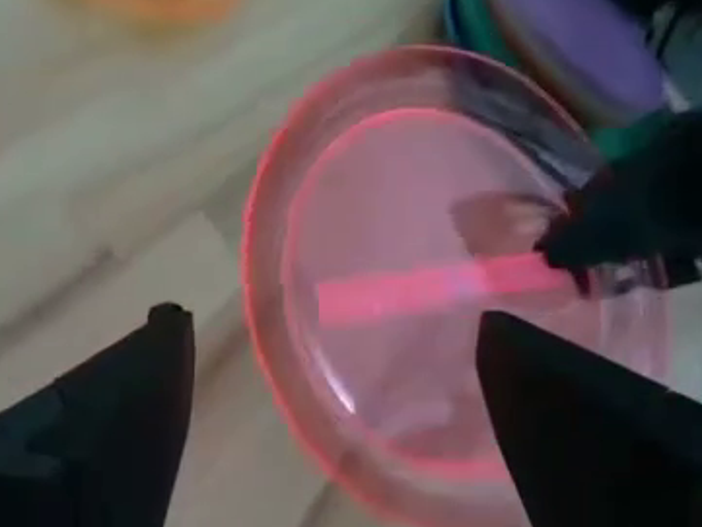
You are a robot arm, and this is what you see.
Looking through the camera, pixel (617, 469) is about 7 cm away.
From the look of it, pixel (47, 102) is 25 cm from the camera.
In the comparison between pixel (115, 421) and pixel (549, 166), the closer to the camera is pixel (115, 421).
Going straight from pixel (96, 401) to pixel (617, 469) covers 6 cm.
